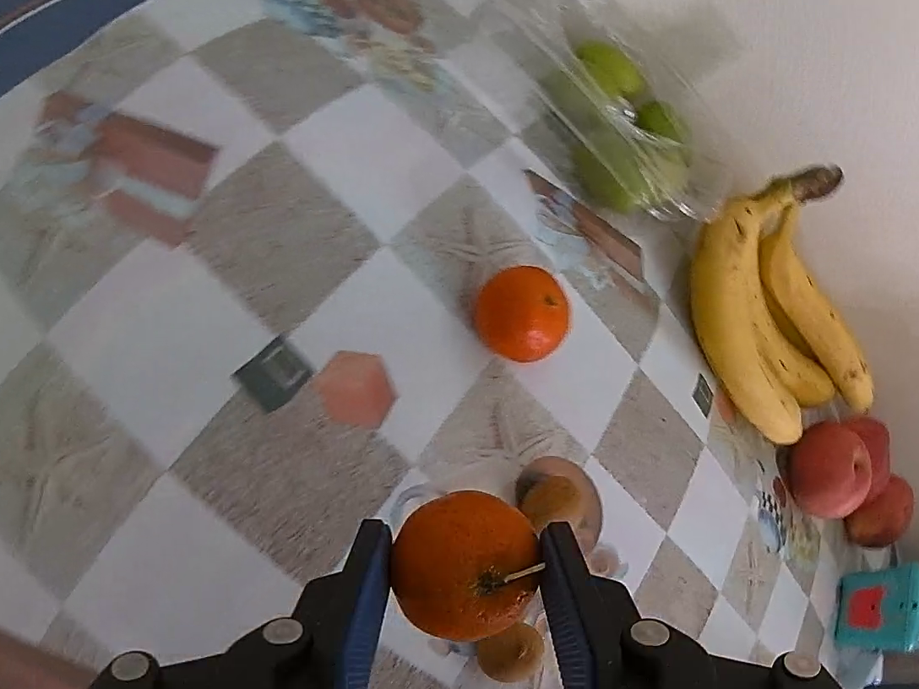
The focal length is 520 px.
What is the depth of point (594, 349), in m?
0.252
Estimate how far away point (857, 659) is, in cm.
37.5
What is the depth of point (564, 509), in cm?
20.0
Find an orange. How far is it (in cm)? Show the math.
Position in the image: (523, 315)
Edges: (474, 314), (569, 314)
Span in pixels = 569 − 474 = 95 px
Actual span ≈ 3.9 cm
Depth = focal length × actual span ÷ span in pixels = 520 × 3.9 ÷ 95 = 21.3 cm
